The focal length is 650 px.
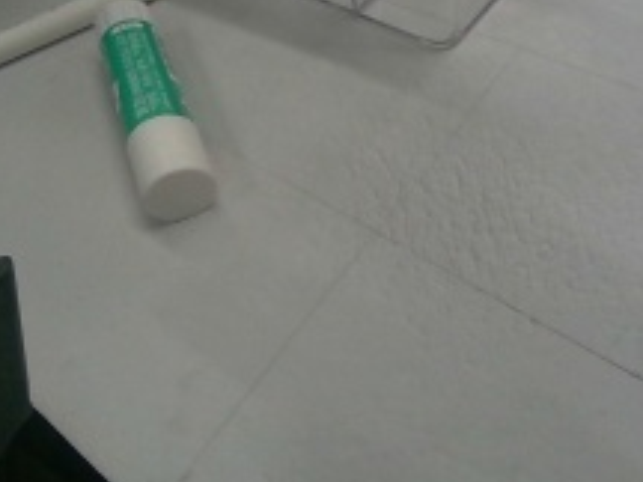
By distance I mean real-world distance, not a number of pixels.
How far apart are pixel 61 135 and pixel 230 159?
75mm

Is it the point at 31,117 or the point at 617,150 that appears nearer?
the point at 617,150

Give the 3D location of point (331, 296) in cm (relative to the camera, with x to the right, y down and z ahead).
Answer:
(0.3, 1.7, 20.2)

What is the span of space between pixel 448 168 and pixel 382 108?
1.40 inches

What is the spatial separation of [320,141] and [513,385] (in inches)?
4.16

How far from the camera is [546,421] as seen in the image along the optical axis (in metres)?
0.17

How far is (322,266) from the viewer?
208mm

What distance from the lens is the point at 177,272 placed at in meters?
0.21

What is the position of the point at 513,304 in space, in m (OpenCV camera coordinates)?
(0.056, 0.019, 0.193)

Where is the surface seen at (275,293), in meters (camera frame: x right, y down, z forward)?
(-0.015, 0.016, 0.205)

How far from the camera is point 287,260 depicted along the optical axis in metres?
0.21

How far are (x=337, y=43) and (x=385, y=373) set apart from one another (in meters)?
0.14

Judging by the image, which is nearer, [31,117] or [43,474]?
[43,474]

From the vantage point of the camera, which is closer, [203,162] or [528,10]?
[203,162]

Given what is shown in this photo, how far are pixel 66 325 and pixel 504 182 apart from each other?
151 mm

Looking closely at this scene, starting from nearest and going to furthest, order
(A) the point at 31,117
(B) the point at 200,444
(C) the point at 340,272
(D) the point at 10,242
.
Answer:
(B) the point at 200,444 < (C) the point at 340,272 < (D) the point at 10,242 < (A) the point at 31,117

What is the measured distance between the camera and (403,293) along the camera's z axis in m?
0.20

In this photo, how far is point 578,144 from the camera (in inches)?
8.53

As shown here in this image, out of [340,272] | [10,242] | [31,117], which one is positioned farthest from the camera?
[31,117]

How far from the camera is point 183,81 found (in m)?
0.26

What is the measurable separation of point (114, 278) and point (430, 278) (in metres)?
0.10

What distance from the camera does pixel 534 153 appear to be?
0.714ft

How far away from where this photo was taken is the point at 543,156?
0.22 m
